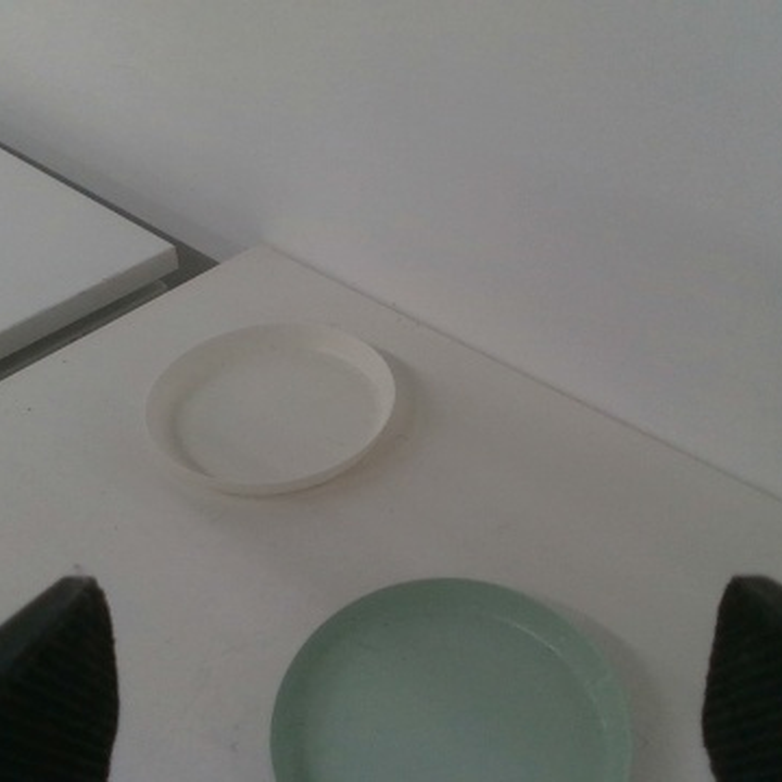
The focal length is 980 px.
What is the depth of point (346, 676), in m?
0.553
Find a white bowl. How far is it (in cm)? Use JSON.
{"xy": [270, 407], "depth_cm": 72.4}
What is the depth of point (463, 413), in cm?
71.4
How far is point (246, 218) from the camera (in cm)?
92.3
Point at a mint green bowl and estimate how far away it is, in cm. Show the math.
Pixel: (452, 685)
Endpoints: (283, 679), (617, 679)
Apparent size = 617 − 283 = 334 px
Actual size ≈ 18.2 cm
Distance from the camera = focal length × actual size ÷ apparent size = 980 × 18.2 ÷ 334 = 53.4 cm
